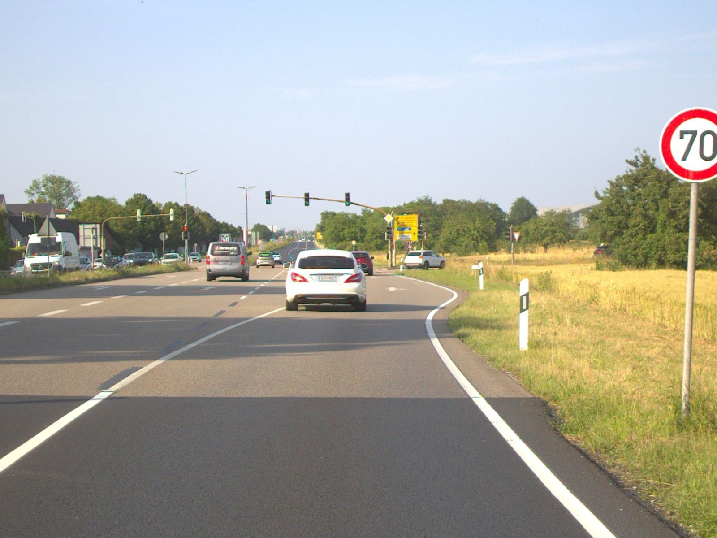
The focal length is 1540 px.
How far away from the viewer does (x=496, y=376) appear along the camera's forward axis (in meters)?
18.2

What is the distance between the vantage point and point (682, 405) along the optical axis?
14.1 m

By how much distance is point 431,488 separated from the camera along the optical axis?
380 inches

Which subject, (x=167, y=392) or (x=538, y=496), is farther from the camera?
(x=167, y=392)

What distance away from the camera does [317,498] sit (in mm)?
9290

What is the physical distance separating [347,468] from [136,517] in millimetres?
2194

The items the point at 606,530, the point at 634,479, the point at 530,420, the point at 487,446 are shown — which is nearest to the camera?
the point at 606,530

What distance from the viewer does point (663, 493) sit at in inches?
386

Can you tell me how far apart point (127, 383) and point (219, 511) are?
8.10 metres

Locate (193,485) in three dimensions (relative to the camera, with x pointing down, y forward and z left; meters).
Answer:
(1.36, 9.71, 1.04)

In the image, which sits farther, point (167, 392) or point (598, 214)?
point (598, 214)

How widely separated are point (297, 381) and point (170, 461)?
20.9 feet

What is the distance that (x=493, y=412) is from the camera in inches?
554

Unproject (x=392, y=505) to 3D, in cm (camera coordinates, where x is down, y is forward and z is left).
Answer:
(138, 903, -20)

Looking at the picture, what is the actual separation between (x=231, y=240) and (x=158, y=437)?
58.8m

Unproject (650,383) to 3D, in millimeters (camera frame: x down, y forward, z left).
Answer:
(1209, 16416, -3117)

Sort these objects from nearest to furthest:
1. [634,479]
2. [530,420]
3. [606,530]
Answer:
[606,530] → [634,479] → [530,420]

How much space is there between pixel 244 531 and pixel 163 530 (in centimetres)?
43

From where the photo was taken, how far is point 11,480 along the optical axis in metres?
9.92

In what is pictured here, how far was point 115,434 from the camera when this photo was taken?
12.3 metres

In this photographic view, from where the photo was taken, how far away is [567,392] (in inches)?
595

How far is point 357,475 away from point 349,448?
1.39 meters

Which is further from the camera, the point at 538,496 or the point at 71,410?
the point at 71,410
